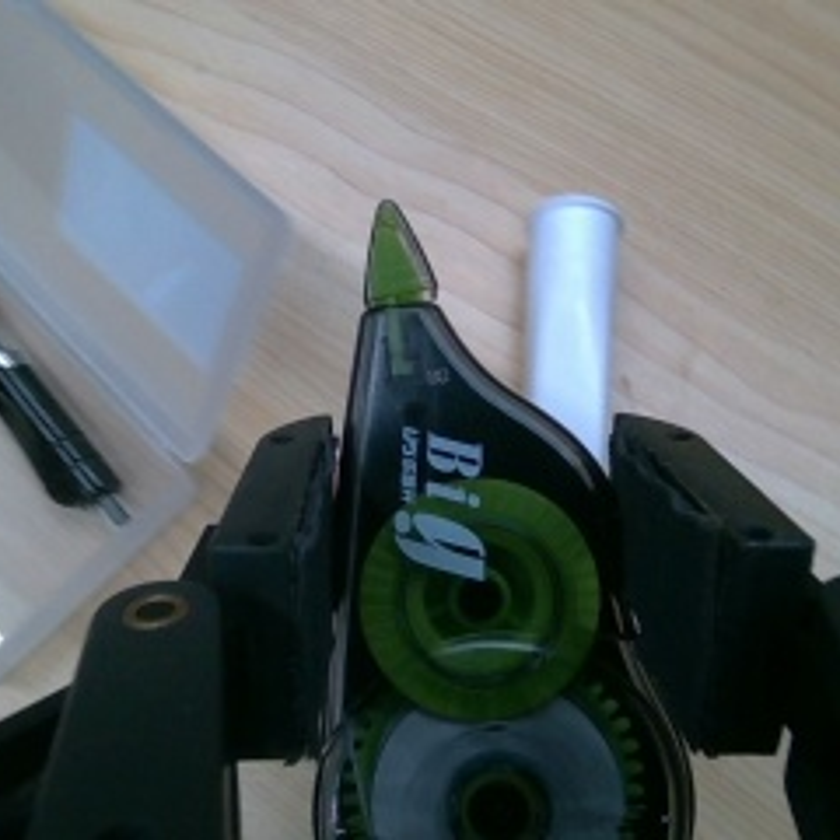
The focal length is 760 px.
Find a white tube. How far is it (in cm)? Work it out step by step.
Location: (575, 218)
Endpoints: (525, 326), (609, 331)
Apparent size = sqrt((609 - 525)^2 + (331 - 326)^2) = 84 px
True size ≈ 2.1 cm
Distance from the camera = focal length * true size / apparent size = 760 * 2.1 / 84 = 19.0 cm
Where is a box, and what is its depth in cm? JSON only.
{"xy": [113, 239], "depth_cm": 22.1}
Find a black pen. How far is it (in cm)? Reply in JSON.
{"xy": [82, 481], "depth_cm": 19.3}
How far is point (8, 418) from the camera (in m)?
0.199
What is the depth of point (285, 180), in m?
0.227
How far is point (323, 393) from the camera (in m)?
0.207
